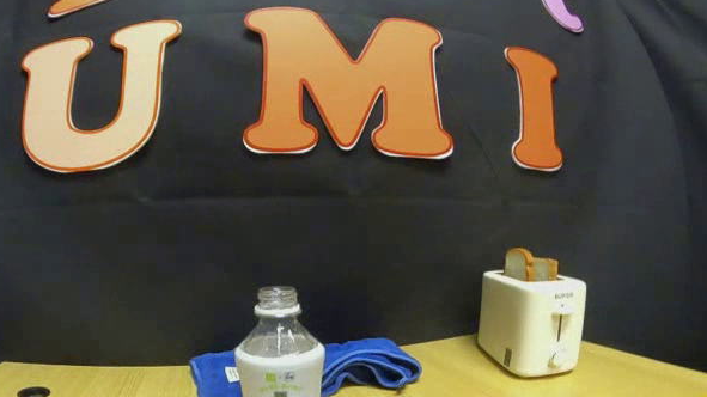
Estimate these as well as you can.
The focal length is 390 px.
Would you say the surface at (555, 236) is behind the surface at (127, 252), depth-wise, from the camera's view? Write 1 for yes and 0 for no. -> 1
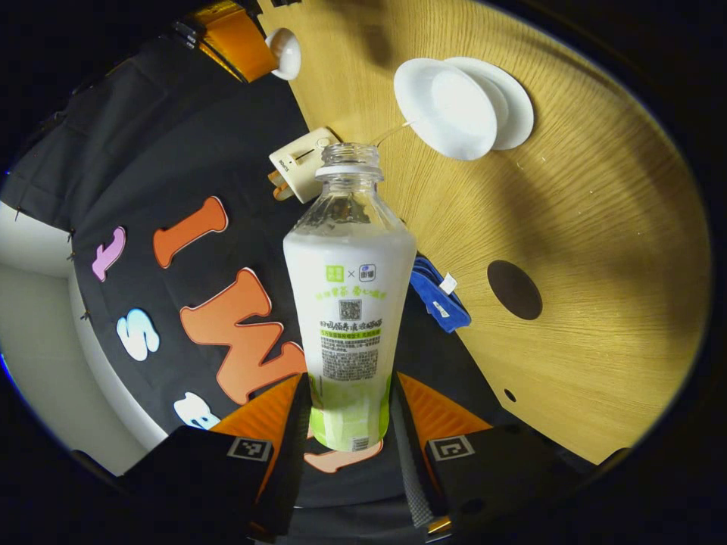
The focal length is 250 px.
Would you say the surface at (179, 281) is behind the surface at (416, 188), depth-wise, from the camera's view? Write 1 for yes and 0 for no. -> 1
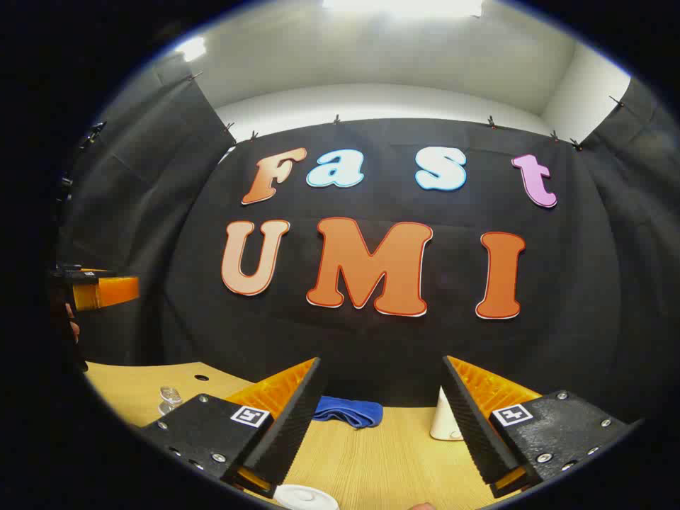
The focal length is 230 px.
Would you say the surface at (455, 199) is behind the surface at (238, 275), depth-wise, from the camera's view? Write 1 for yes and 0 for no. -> 0
